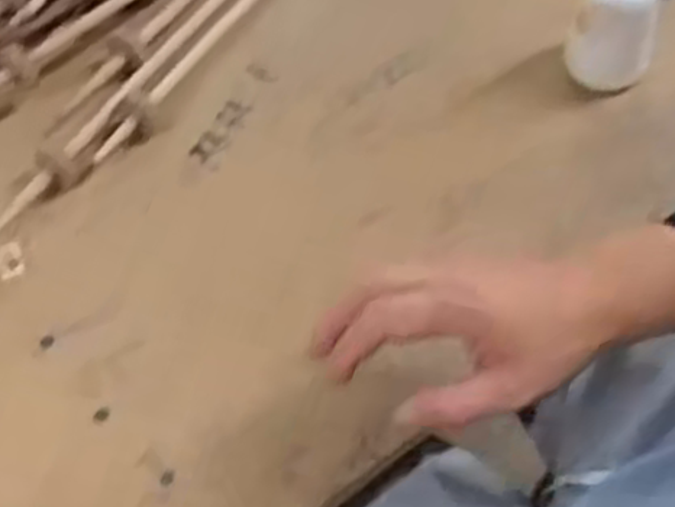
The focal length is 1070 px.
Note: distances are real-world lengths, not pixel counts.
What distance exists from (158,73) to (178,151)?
0.07 m

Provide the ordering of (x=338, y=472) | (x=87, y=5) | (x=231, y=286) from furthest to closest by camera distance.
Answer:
1. (x=87, y=5)
2. (x=231, y=286)
3. (x=338, y=472)

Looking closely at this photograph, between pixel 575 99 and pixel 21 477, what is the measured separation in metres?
0.46

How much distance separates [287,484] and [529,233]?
0.758 feet

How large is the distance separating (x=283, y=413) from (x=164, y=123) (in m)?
0.24

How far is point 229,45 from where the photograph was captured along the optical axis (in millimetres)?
804

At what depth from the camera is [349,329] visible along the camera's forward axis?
1.835 feet

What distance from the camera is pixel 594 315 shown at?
1.827 feet

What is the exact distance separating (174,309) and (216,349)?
0.04 metres

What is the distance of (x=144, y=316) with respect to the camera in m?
0.69

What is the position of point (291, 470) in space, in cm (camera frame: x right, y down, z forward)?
(-2.7, 12.9, 63.8)

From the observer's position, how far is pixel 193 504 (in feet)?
2.09

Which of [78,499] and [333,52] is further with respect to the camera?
[333,52]

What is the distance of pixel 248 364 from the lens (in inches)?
26.52

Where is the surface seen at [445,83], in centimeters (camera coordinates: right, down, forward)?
(8.0, -12.7, 79.4)

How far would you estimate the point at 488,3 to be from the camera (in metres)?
0.83

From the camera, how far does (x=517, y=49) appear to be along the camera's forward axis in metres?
0.81

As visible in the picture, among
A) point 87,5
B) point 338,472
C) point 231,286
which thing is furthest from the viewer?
point 87,5

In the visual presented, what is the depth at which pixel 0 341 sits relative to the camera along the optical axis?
2.249 feet

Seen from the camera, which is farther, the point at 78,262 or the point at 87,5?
the point at 87,5

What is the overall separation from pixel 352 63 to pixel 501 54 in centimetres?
11.3

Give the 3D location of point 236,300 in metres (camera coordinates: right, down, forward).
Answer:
(-0.065, 0.031, 0.696)

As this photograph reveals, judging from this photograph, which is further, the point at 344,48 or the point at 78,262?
the point at 344,48
